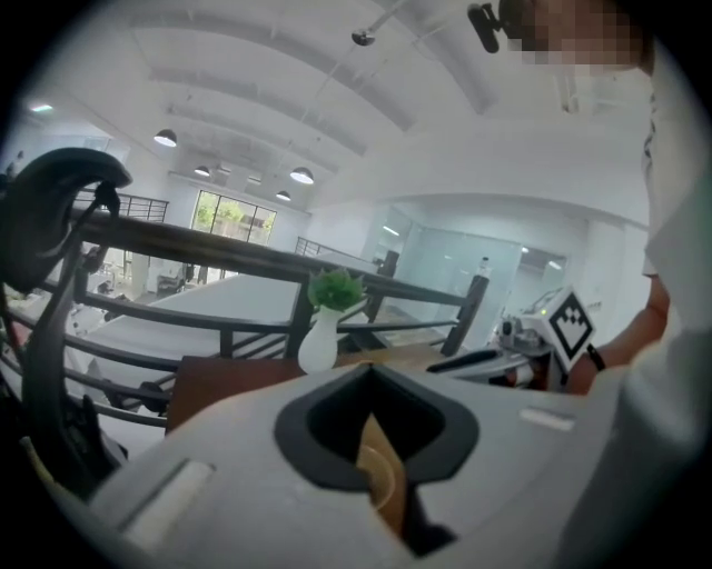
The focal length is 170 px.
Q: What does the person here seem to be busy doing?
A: Someone seems to be using hand-held gripper equipment near a small table by a railing.
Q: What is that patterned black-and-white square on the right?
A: A visual tracking marker
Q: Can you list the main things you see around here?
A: Vase with greenery, railing, hanging lamps, window, person's arm, black-and-white marker
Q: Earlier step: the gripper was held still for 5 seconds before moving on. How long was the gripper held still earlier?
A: 5 seconds
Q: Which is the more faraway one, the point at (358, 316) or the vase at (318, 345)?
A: The point at (358, 316)
